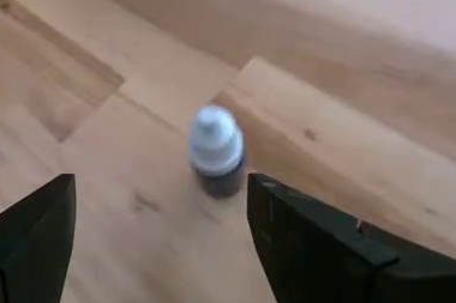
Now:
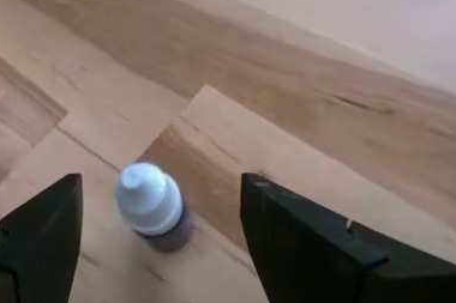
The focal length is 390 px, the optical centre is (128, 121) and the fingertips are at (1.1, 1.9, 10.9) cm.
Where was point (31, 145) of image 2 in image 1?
[92, 108]
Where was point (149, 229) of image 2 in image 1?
[212, 167]
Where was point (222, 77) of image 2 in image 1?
[270, 49]
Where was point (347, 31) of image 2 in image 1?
[387, 10]
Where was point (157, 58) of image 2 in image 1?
[208, 33]
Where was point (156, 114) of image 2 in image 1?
[208, 81]
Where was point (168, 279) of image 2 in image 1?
[222, 220]
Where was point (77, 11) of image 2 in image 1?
out of view
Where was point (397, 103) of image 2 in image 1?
[434, 74]
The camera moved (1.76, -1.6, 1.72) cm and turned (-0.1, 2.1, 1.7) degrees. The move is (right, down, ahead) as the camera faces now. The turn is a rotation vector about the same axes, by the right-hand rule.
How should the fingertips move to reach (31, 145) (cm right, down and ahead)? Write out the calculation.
In image 1: (92, 108)
Lens distortion: small
With the camera's turn undone = (92, 108) rotated by (0.1, -2.1, -1.7) degrees = (77, 109)
Disparity in x = 77 - 31 = 46 px
Pixels from centre = 77 - 128 = -51 px
Depth = (focal length * move right - pixels from centre * move ahead) / disparity = (390 * 1.76 - (-51) * 1.72) / 46 = (686.4 - (-87.72)) / 46 = 774.12 / 46 = 16.8 cm
Right of the camera = (x - centre x) * depth / focal length = (31 - 128) * 16.8 / 390 = -4.2 cm
Down from the camera = (y - centre y) * depth / focal length = (145 - 121) * 16.8 / 390 = 1.0 cm
Offset = (right, down, depth) - fingertips = (-4.2, 1.0, 16.8) - (1.1, 1.9, 10.9) = (-5.3, -0.9, 5.9) cm
Would the fingertips close on that exact spot? no
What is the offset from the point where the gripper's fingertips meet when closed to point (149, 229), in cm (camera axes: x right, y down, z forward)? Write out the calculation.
In image 1: (212, 167)
Lens distortion: small
With the camera's turn undone = (212, 167) rotated by (0.1, -2.1, -1.7) degrees = (198, 164)
Disparity in y = 164 - 229 = -65 px
Pixels from centre = 164 - 121 = 43 px
Depth = (focal length * move down - pixels from centre * move ahead) / disparity = (390 * (-1.6) - 43 * 1.72) / (-65) = (-624 - 73.96) / (-65) = -697.96 / (-65) = 10.7 cm
Right of the camera = (x - centre x) * depth / focal length = (149 - 128) * 10.7 / 390 = 0.6 cm
Down from the camera = (y - centre y) * depth / focal length = (229 - 121) * 10.7 / 390 = 3.0 cm
Offset = (right, down, depth) - fingertips = (0.6, 3.0, 10.7) - (1.1, 1.9, 10.9) = (-0.5, 1.1, -0.2) cm
Would the fingertips close on that exact spot? yes
